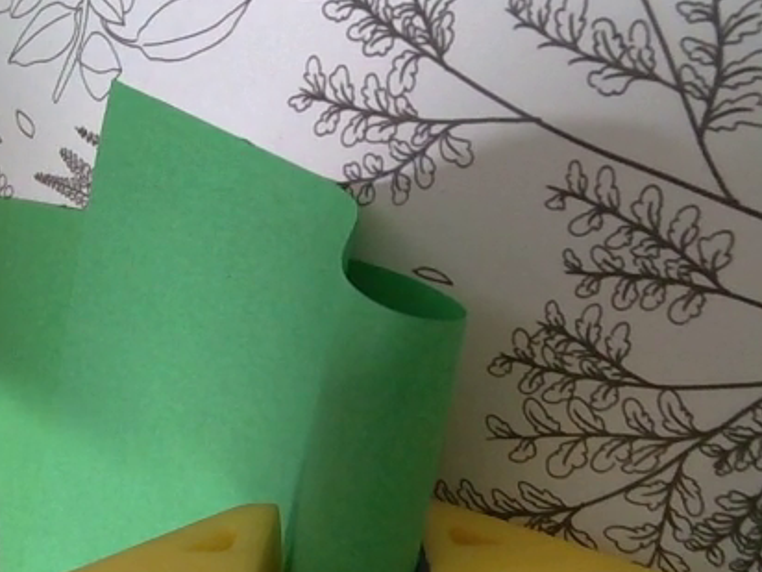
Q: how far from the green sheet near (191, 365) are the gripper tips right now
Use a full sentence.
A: Measured at the fingertips, my distance to the green sheet is 3.3 centimeters.
